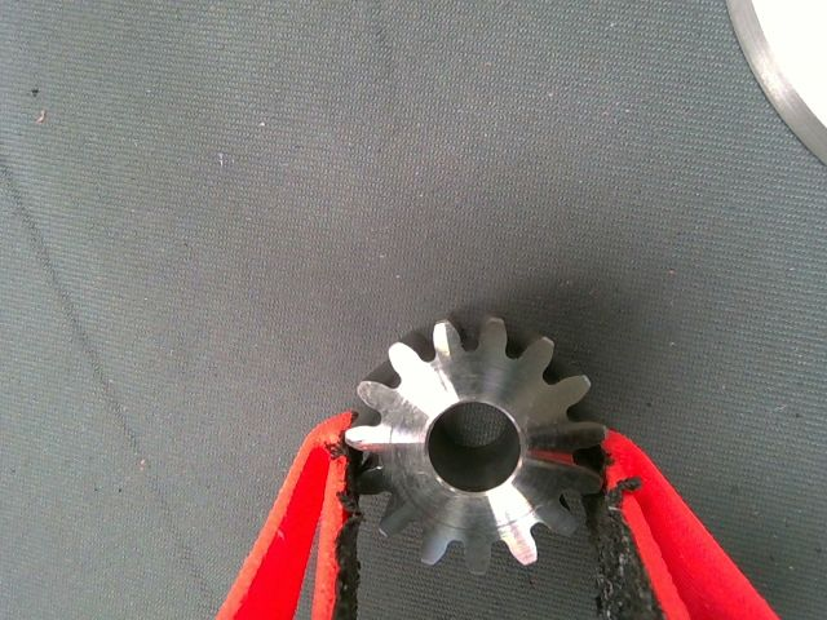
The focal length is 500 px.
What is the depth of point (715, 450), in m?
0.106
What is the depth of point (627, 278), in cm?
10.6
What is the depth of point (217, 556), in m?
0.119
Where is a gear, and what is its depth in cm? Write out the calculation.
Location: (478, 496)
Endpoints: (436, 324), (517, 560)
Span in pixels = sqrt((517 - 436)^2 + (560 - 324)^2) = 250 px
True span ≈ 4.2 cm
Distance = focal length * true span / span in pixels = 500 * 4.2 / 250 = 8.4 cm
